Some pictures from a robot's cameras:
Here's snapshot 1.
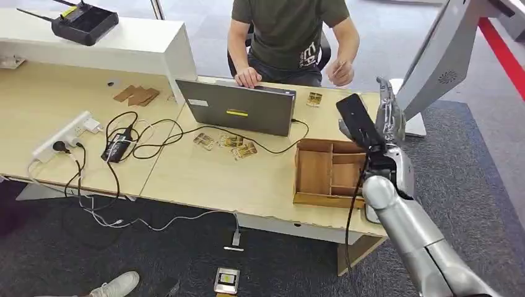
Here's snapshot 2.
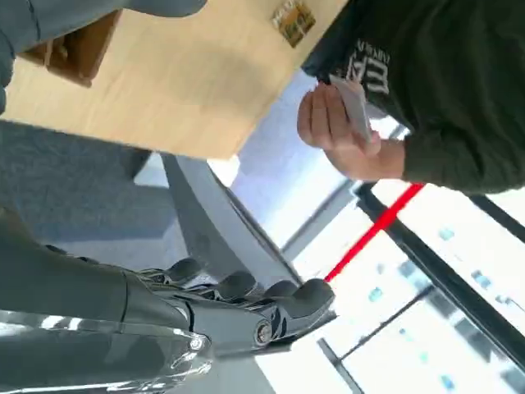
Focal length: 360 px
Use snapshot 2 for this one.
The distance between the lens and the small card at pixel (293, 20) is 54 centimeters.
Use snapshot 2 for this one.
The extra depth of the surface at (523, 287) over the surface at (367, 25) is 190 centimeters.
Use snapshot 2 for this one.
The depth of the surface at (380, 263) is 332 centimeters.
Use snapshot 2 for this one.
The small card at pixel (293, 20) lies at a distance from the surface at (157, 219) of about 161 centimeters.
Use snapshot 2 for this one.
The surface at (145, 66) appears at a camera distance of 44 centimeters.
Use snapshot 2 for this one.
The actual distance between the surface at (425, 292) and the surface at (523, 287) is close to 67 centimeters.
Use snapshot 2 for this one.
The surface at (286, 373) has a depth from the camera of 302 centimeters.
